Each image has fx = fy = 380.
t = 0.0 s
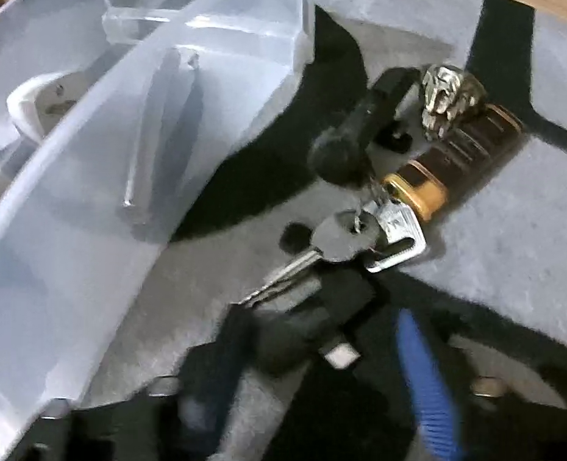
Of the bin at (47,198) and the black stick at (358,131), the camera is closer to the bin.
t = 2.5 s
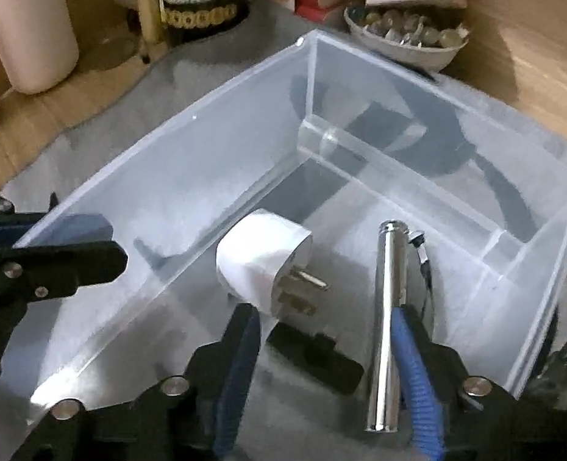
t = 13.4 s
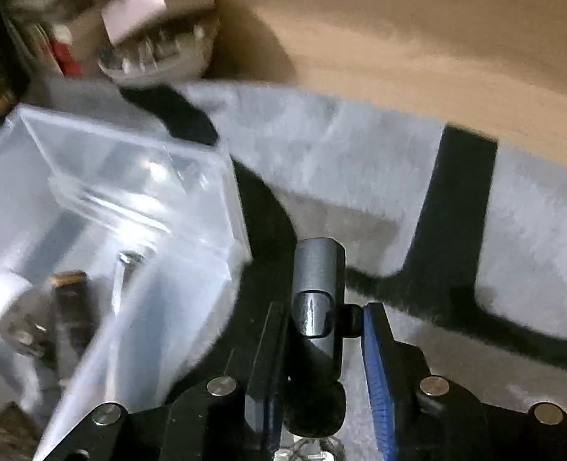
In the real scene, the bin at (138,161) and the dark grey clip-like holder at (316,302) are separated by 4.4 inches, point to point.
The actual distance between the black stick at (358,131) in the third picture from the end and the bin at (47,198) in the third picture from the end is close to 4.4 inches.
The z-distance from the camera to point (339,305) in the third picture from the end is 4.9 inches.
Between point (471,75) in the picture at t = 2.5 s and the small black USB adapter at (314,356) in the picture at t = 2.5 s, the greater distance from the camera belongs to point (471,75) in the picture at t = 2.5 s.
